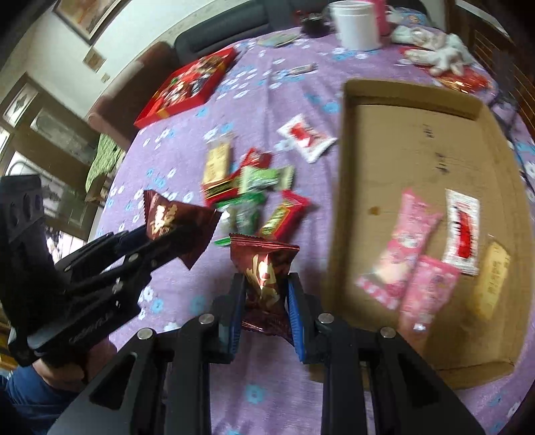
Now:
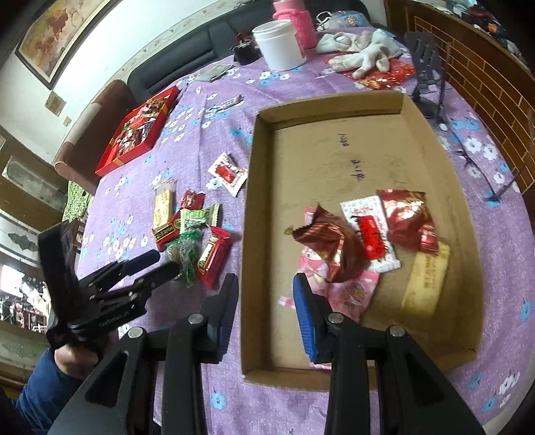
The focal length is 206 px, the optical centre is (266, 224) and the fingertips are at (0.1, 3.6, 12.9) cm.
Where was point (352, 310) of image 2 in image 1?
[435, 304]
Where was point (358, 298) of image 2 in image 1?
[440, 293]
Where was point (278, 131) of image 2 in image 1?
[360, 106]
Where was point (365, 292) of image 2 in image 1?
[446, 287]
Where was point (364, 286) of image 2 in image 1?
[446, 281]
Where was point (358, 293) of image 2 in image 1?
[441, 287]
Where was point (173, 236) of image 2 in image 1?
[230, 194]
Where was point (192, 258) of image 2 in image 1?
[254, 223]
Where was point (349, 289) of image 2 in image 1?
[434, 282]
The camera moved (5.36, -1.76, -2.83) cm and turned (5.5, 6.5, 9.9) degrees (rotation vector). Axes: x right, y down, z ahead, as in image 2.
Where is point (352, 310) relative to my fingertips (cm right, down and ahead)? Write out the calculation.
Match in image 1: (435, 304)
Lens distortion: too large to triangulate
Depth by eye ≈ 14.3 cm
Right of the camera ≈ 6.8 cm
Down from the camera ≈ 6.8 cm
From the fingertips = (right, down, depth) - fingertips = (6.8, 6.8, 14.3) - (0.1, 3.6, 12.9) = (6.7, 3.2, 1.4) cm
Would the fingertips close on that exact spot? no
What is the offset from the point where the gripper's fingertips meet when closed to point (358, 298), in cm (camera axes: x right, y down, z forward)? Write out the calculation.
Match in image 1: (440, 293)
Lens distortion: too large to triangulate
Depth by eye ≈ 14.6 cm
Right of the camera ≈ 7.4 cm
Down from the camera ≈ 5.9 cm
From the fingertips = (right, down, depth) - fingertips = (7.4, 5.9, 14.6) - (0.1, 3.6, 12.9) = (7.3, 2.3, 1.7) cm
Would the fingertips close on that exact spot? no
